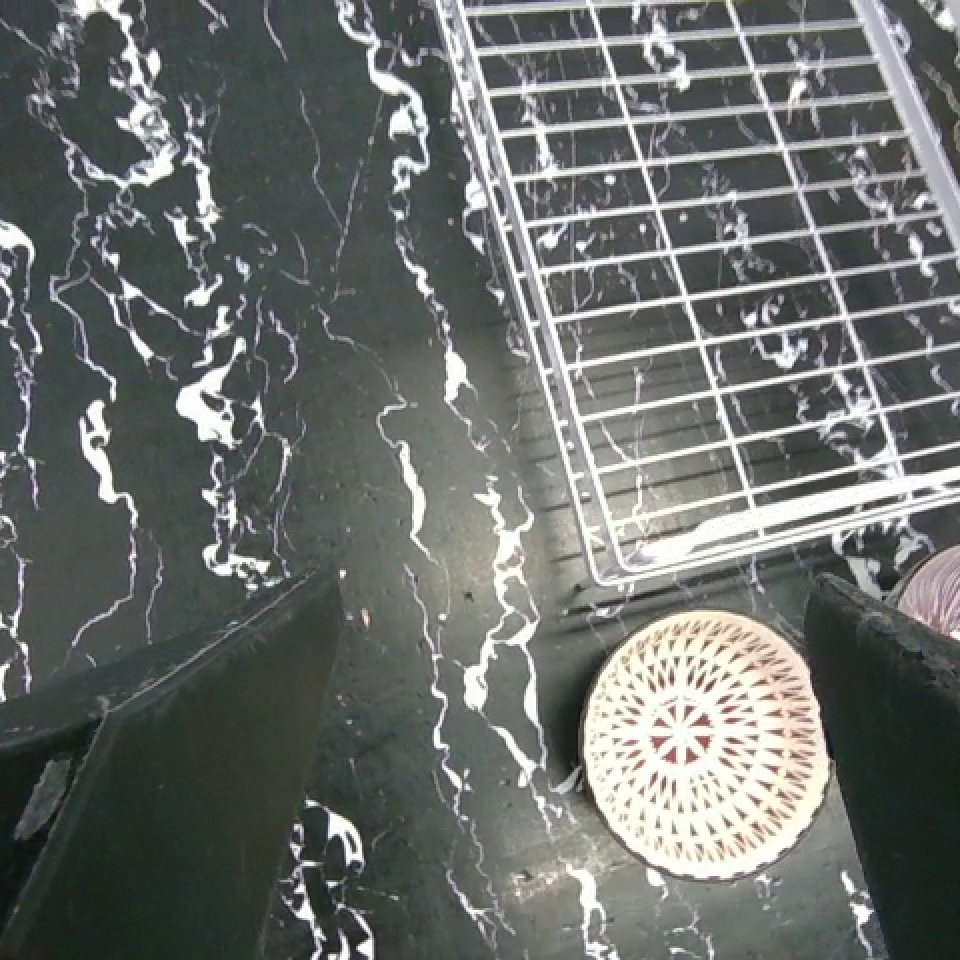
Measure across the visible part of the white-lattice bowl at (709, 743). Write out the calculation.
Real span ≈ 11.3 cm
Edges: (667, 616), (739, 876)
Span in the image = √((739 − 667)² + (876 − 616)²) = 270 px
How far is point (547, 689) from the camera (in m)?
0.39
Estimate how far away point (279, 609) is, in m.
0.12
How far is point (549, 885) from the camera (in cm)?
36.8
